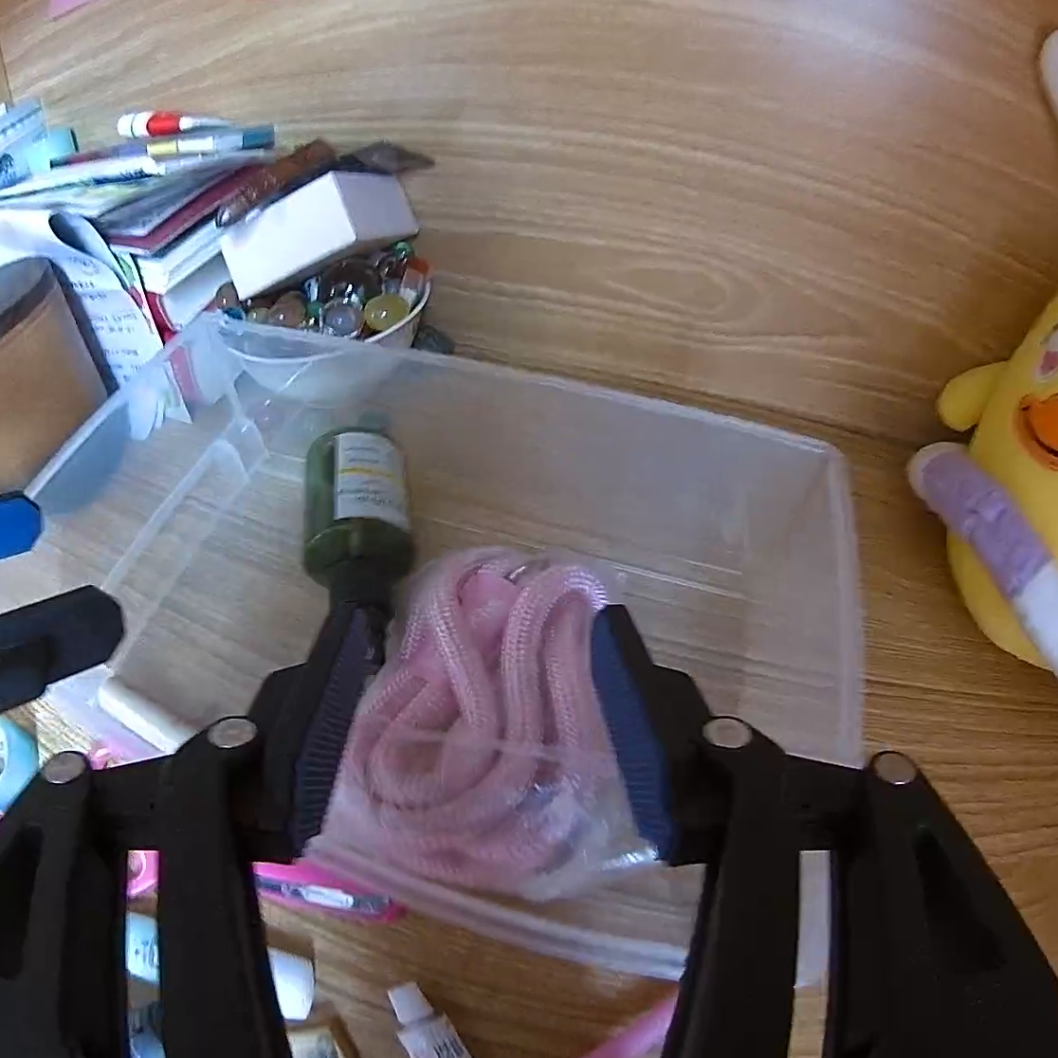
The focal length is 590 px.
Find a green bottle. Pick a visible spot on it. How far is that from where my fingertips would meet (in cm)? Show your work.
Where the fingertips would meet: at (478, 638), depth ~ 12.9 cm
Green bottle: at (361, 548), depth ~ 19.3 cm
Ahead = object depth - fingertip depth = 19.3 - 12.9 = 6.4 cm
Right of the fingertips ~ -3.9 cm
Down from the fingertips ~ -1.3 cm
Distance = sqrt(ahead**2 + right**2 + down**2) = sqrt(6.4**2 + (-3.9)**2 + (-1.3)**2) = 7.6 cm
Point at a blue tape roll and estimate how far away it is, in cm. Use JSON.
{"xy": [24, 761], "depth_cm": 15.5}
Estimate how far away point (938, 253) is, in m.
0.200
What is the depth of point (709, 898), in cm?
5.0
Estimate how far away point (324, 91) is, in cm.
25.1
